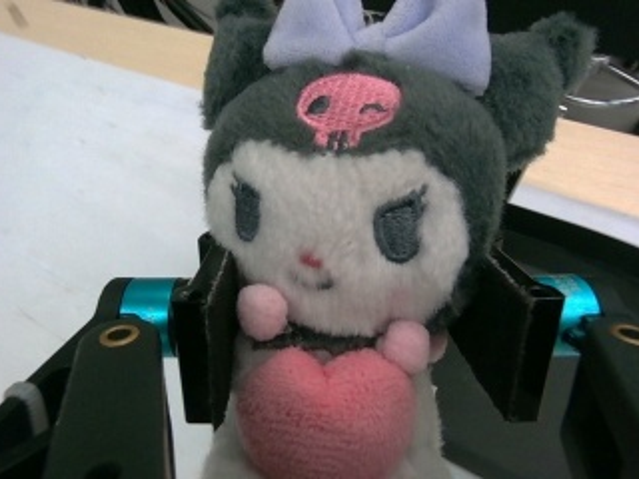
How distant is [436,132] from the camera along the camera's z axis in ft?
0.217

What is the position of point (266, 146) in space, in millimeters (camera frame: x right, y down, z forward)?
(-9, -15, 69)

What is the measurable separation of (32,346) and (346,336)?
32.0 centimetres

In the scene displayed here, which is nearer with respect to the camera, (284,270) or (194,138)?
(284,270)

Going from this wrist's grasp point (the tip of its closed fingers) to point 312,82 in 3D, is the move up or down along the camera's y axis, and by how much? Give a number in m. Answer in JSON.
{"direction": "up", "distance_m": 0.033}

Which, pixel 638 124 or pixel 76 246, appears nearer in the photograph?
pixel 76 246

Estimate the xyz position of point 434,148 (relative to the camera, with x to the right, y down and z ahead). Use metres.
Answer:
(0.017, -0.014, 0.065)

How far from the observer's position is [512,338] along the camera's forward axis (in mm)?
75

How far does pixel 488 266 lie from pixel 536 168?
302 millimetres

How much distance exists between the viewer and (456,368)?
0.265m

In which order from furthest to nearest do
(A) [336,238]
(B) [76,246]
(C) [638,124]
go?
(C) [638,124] → (B) [76,246] → (A) [336,238]

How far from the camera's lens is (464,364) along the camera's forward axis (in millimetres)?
266

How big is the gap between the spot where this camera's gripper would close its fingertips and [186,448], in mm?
209

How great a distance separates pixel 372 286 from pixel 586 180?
333 millimetres

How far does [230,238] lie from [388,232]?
1.05 inches

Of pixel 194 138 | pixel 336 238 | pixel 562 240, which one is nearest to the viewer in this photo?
pixel 336 238

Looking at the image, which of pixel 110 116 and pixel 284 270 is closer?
pixel 284 270

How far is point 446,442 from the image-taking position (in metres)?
0.248

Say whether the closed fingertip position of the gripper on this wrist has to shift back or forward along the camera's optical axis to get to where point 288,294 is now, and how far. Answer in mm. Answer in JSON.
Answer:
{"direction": "back", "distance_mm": 44}

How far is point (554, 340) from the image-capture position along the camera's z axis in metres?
0.072

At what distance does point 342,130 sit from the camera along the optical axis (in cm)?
6.7

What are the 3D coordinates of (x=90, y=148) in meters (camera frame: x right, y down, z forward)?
(-0.208, -0.083, 0.384)

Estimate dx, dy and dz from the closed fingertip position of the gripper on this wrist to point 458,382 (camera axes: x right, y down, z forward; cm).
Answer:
(7.9, 7.8, 14.9)

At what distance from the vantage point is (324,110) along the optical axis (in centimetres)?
6.9

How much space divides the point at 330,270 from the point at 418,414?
0.091 ft

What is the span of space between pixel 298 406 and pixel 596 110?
1.270m

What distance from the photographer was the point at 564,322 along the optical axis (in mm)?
75
